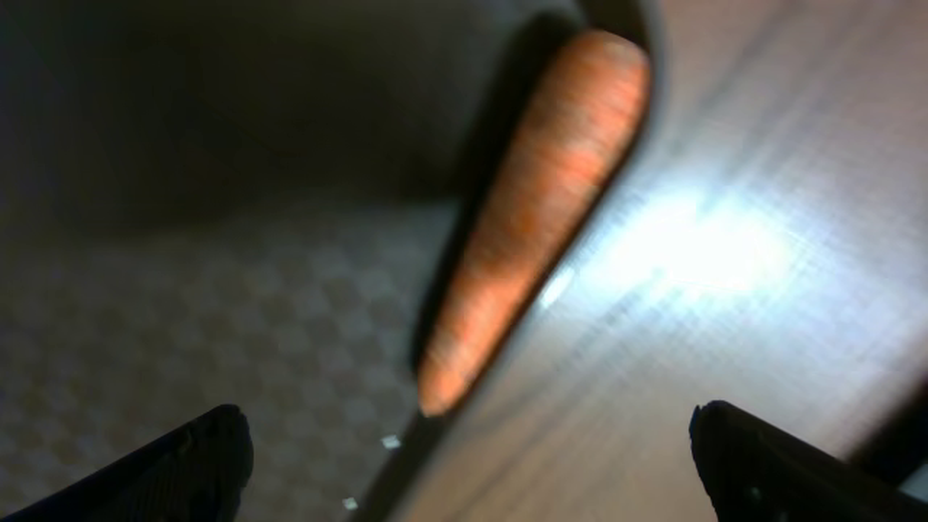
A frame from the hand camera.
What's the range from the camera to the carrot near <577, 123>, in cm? 12.7 cm
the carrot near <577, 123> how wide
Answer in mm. 26 mm
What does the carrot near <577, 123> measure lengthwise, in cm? 13.5 cm
